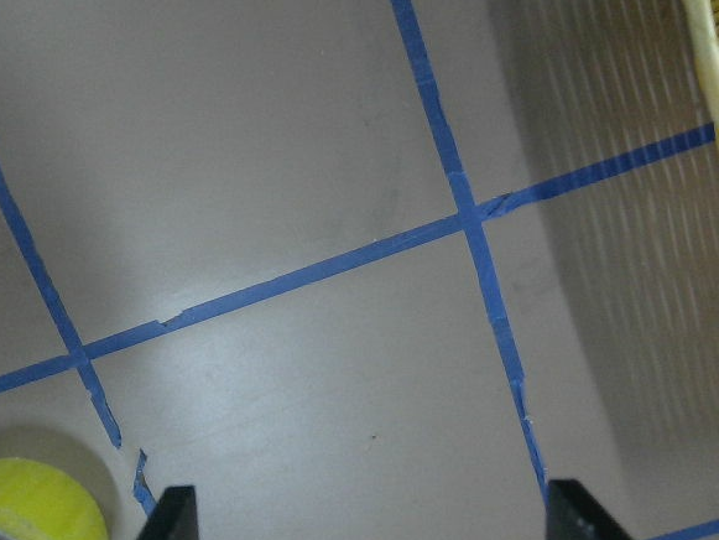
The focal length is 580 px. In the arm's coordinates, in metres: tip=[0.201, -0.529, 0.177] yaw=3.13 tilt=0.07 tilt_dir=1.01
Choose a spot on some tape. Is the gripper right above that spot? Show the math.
Tape: pixel (24, 500)
Spot straight below the gripper: (359, 338)
Error right in the image ≈ -0.192 m
Error up in the image ≈ -0.085 m
Image right, in the arm's axes = (cos(yaw), sin(yaw)) = (cos(3.13), sin(3.13)) = (-1.000, 0.012)
Image up, in the arm's axes = (-sin(yaw), cos(yaw)) = (-0.012, -1.000)
Move = error right * image right + error up * image up = -0.192 * (-1.000, 0.012) + (-0.085) * (-0.012, -1.000) = (0.193, 0.083) m
New position = tip + move = (0.201, -0.529) + (0.193, 0.083) = (0.394, -0.446) m
Length of the move = sqrt(0.193^2 + 0.083^2) = 0.210 m
Lined up (within 0.02 m)? 0.210 >= 0.02, so no
